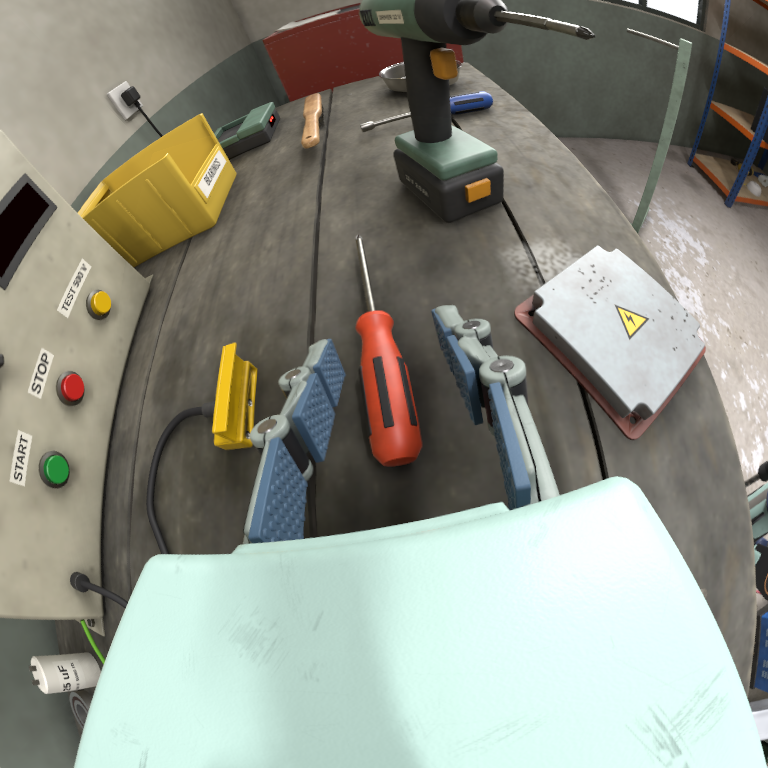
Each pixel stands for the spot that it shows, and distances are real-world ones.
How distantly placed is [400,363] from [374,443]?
0.170ft

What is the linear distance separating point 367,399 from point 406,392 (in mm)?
24

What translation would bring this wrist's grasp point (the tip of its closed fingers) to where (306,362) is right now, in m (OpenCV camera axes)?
(-0.040, 0.002, -0.004)

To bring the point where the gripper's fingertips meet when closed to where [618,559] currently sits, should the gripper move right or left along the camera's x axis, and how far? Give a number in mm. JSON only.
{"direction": "right", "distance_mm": 27}

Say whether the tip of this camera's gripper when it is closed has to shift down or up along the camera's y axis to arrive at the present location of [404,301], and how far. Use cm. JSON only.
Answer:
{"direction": "up", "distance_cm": 5.1}

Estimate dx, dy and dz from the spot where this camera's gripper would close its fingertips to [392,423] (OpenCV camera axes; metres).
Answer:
(0.003, 0.034, 0.019)

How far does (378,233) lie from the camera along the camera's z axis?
0.975 ft

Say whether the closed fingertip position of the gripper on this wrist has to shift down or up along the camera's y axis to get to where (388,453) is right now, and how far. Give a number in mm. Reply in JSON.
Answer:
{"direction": "down", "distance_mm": 51}

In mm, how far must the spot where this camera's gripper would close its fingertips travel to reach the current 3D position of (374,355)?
42

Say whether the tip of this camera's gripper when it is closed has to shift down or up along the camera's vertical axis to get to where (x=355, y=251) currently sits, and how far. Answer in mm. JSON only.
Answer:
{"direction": "up", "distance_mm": 108}

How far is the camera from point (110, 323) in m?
0.29

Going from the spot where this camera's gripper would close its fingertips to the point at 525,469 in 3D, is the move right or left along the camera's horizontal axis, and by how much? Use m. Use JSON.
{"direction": "right", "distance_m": 0.030}

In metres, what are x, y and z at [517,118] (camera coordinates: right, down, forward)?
(0.187, -0.371, 0.352)

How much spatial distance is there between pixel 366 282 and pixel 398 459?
137 mm

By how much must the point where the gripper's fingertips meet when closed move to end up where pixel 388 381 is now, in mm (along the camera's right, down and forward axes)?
(1, 11, 31)

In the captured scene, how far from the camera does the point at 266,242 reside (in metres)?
0.33

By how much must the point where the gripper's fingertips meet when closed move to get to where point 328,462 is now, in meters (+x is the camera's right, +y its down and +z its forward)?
(-0.038, 0.064, 0.050)

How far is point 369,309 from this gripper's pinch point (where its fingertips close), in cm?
8.3

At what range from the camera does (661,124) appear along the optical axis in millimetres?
1257

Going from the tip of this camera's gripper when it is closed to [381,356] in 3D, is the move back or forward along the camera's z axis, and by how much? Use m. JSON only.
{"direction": "forward", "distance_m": 0.039}
